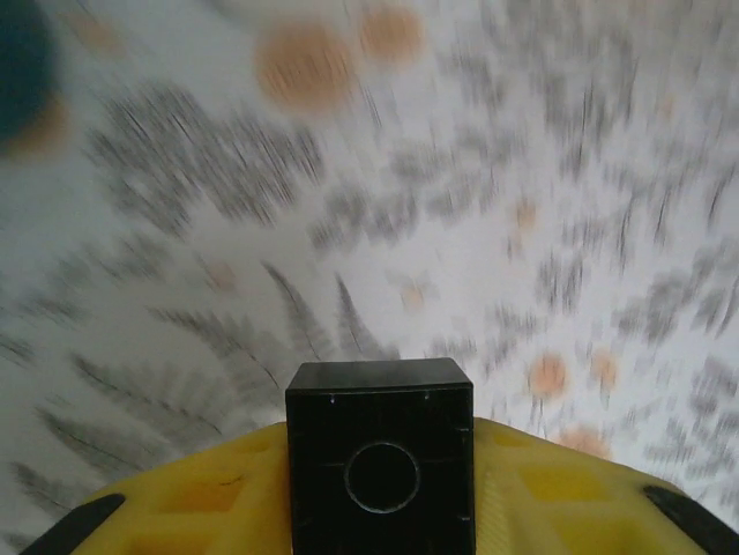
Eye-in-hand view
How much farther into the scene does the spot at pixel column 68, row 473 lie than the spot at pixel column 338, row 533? About 75 millimeters.
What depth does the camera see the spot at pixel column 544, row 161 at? About 201 millimeters.
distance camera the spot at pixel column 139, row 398 About 156 millimeters.
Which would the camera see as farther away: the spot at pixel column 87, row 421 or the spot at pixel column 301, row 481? The spot at pixel column 87, row 421.
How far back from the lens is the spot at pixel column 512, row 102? About 202 millimeters.
